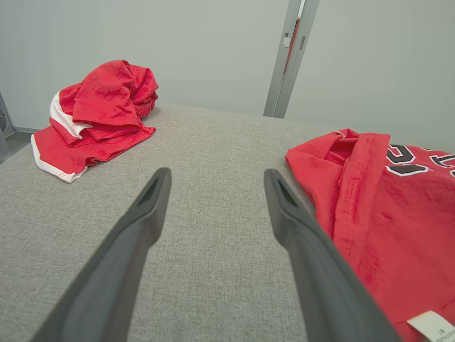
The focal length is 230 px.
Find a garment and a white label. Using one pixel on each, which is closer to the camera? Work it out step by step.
Garment: at (99, 107), depth ≈ 34.7 cm
White label: at (432, 326), depth ≈ 16.1 cm
Compare the depths: 16.1 < 34.7
Closer: white label
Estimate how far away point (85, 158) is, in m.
0.275
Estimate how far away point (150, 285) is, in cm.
18.1
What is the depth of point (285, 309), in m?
0.176
